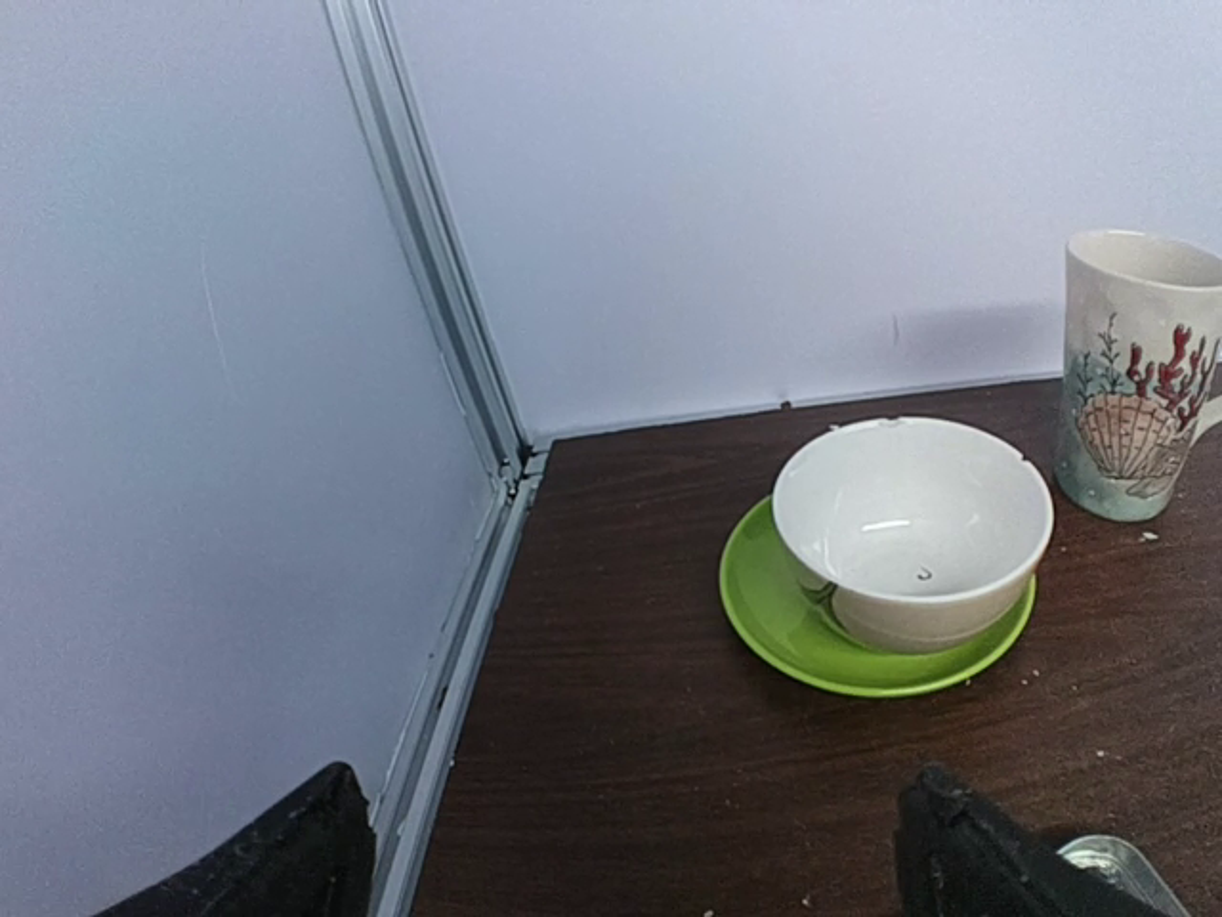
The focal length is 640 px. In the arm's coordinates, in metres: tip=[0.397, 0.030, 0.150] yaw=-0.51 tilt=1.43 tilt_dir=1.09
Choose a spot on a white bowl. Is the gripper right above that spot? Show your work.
White bowl: at (913, 516)
Spot straight below the gripper: below the picture
Offset right in the picture ≈ 0.115 m
Offset up in the picture ≈ 0.184 m
Picture right, in the arm's axes = (cos(yaw), sin(yaw)) = (cos(-0.51), sin(-0.51)) = (0.873, -0.488)
Picture up, in the arm's axes = (-sin(yaw), cos(yaw)) = (0.488, 0.873)
Move = offset right × picture right + offset up × picture up = 0.115 × (0.873, -0.488) + 0.184 × (0.488, 0.873) = (0.190, 0.105) m
New position = tip + move = (0.397, 0.030) + (0.190, 0.105) = (0.587, 0.135) m
Length of the move = √(0.190² + 0.105²) = 0.217 m
Lined up (within 0.02 m)? 0.217 ≥ 0.02, so no
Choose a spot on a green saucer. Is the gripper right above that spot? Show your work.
Green saucer: at (778, 621)
Spot straight below the gripper: below the picture
Offset right in the picture ≈ 0.040 m
Offset up in the picture ≈ 0.152 m
Picture right, in the arm's axes = (cos(yaw), sin(yaw)) = (cos(-0.51), sin(-0.51)) = (0.873, -0.488)
Picture up, in the arm's axes = (-sin(yaw), cos(yaw)) = (0.488, 0.873)
Move = offset right × picture right + offset up × picture up = 0.040 × (0.873, -0.488) + 0.152 × (0.488, 0.873) = (0.109, 0.113) m
New position = tip + move = (0.397, 0.030) + (0.109, 0.113) = (0.506, 0.143) m
Length of the move = √(0.109² + 0.113²) = 0.157 m
Lined up (within 0.02 m)? 0.157 ≥ 0.02, so no
